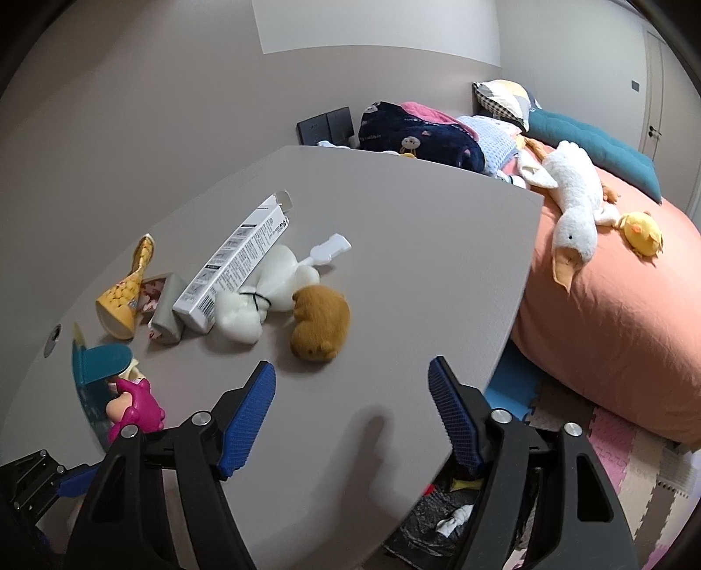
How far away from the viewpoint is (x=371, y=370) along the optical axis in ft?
0.509

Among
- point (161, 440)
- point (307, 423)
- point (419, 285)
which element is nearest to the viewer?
point (161, 440)

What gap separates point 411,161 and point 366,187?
10.2 centimetres

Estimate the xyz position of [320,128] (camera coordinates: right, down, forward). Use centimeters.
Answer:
(-6.9, -38.8, 53.6)

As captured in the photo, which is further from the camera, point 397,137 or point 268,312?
point 397,137

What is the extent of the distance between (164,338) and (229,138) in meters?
0.397

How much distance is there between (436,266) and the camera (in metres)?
0.203

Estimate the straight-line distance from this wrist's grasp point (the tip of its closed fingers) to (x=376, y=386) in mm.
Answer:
28

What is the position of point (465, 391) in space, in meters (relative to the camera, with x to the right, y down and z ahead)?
(0.042, 0.035, 0.088)

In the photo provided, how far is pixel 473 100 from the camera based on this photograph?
1.204 meters

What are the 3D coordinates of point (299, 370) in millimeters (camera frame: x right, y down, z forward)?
(-32, 47, 161)

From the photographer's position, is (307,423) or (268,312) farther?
(268,312)

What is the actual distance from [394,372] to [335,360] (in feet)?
0.120

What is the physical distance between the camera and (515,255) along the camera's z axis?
20.0 centimetres

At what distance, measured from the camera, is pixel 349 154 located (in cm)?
39.4

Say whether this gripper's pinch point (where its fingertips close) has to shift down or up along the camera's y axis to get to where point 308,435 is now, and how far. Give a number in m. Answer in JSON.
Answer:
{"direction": "down", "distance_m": 0.040}

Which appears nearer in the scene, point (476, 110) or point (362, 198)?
point (362, 198)

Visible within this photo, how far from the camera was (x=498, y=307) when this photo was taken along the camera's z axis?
170mm

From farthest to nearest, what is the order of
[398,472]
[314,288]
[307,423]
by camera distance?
[314,288], [307,423], [398,472]

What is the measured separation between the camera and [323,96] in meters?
0.499

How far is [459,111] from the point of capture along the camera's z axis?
1.103m

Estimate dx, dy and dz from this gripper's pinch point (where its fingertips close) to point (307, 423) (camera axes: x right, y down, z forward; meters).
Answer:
(-0.025, 0.035, 0.008)

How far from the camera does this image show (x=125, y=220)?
31.0 centimetres

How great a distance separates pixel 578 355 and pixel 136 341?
1002mm

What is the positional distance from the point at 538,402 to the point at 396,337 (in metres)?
0.918

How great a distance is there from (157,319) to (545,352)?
94.6cm

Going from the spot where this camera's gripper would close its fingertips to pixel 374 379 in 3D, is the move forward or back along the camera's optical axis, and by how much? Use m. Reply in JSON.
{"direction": "forward", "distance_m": 0.022}
